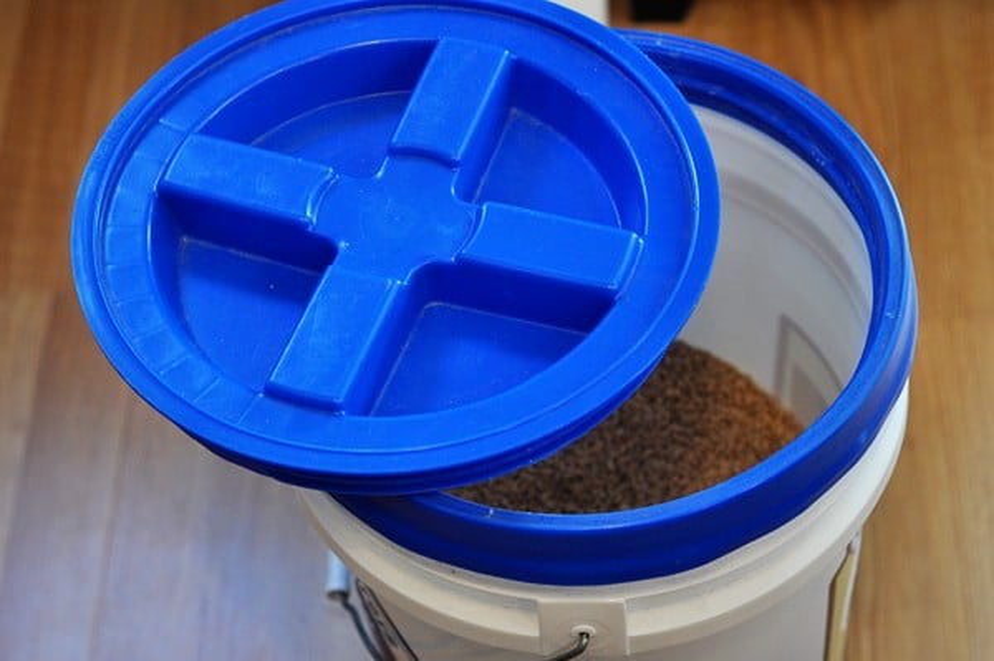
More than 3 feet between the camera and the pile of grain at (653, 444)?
yep
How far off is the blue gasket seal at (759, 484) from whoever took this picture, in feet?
3.4
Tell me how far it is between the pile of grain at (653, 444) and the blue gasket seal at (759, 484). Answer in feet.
1.1
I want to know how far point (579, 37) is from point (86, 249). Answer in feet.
0.9
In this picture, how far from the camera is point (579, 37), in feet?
3.7
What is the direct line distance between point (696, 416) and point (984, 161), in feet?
0.9
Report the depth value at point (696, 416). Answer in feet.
4.6
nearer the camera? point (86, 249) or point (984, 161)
point (86, 249)
